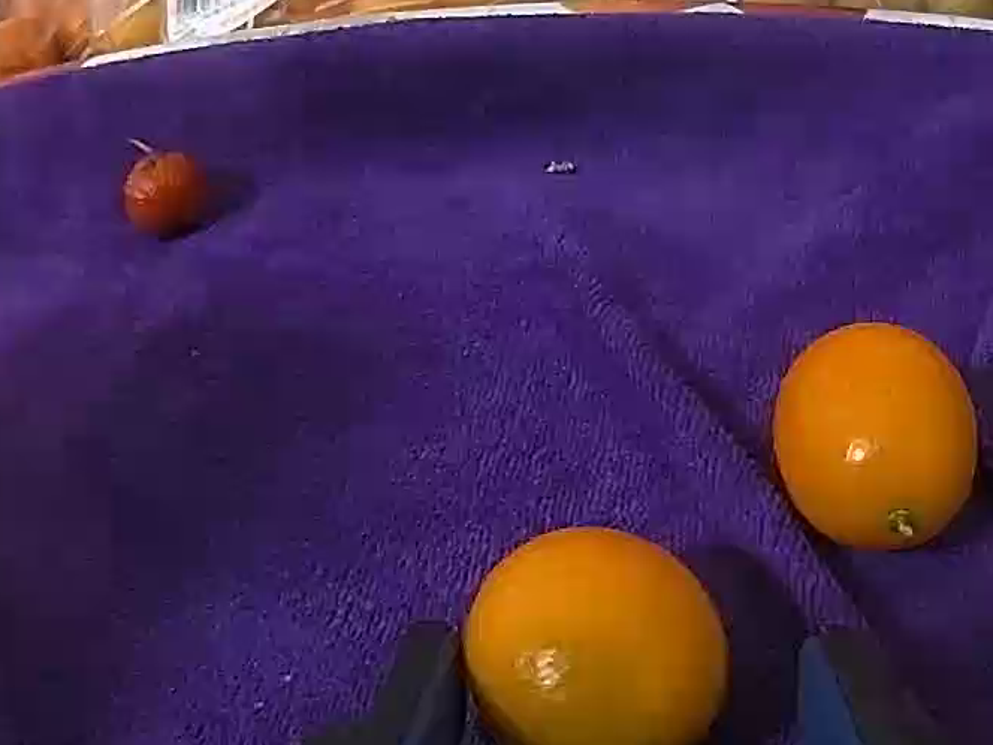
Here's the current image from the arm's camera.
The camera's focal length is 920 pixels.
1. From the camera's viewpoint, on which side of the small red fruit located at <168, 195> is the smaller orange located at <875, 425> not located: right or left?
Left
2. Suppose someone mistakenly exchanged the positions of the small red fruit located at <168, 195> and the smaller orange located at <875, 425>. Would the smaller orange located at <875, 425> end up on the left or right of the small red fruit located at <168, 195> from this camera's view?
Left
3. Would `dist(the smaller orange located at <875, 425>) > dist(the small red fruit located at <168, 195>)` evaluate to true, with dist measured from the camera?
No
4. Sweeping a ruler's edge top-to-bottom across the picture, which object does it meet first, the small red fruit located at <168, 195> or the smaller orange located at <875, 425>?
The small red fruit
